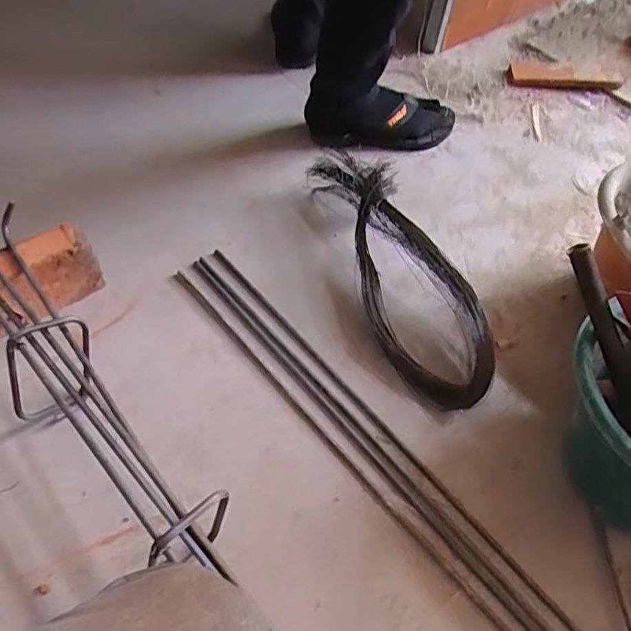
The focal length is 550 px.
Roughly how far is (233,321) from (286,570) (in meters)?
0.325

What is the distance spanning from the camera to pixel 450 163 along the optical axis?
3.442 feet

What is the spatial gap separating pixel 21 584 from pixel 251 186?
66.2 cm

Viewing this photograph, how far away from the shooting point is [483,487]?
664mm

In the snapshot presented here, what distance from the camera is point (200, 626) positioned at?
357 mm

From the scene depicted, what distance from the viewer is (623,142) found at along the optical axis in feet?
3.596

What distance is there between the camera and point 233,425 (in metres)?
0.689

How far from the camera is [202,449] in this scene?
668mm

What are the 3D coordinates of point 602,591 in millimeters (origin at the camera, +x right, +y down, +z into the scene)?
(311, 299, 597)

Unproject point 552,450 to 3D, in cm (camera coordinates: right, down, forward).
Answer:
(29.0, 16.5, 67.3)

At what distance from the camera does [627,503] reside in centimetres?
61.2

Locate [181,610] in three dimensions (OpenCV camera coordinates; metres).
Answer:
(-0.087, 0.192, 0.359)

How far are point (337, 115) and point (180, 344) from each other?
53.3 cm

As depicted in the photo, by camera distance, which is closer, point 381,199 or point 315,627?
point 315,627

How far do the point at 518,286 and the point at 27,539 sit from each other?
2.413 ft

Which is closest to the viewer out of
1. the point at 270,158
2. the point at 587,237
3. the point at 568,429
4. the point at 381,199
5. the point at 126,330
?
the point at 568,429

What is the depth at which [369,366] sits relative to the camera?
0.736 meters

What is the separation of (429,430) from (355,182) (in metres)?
0.413

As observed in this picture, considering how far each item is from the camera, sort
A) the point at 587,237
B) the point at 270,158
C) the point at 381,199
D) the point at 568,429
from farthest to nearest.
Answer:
the point at 270,158, the point at 587,237, the point at 381,199, the point at 568,429

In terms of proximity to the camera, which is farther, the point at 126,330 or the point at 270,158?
the point at 270,158

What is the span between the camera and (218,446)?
0.672 m

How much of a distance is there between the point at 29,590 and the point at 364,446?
0.392m
